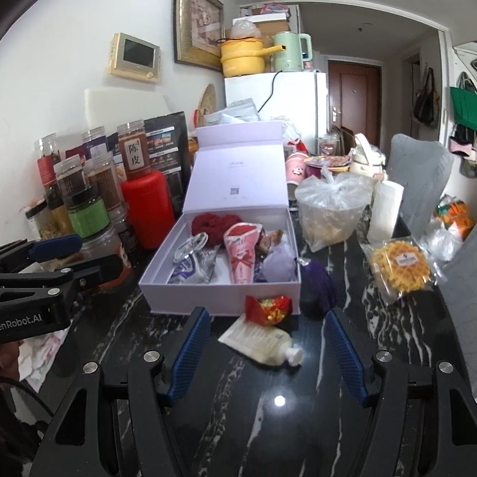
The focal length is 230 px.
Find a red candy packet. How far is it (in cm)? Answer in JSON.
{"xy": [267, 312], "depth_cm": 25.4}
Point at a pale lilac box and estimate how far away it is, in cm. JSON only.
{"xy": [239, 169], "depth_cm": 49.5}
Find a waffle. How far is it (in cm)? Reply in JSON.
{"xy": [401, 264], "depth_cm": 29.3}
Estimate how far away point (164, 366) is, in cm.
6.5
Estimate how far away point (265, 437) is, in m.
0.166
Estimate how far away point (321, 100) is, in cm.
90.1
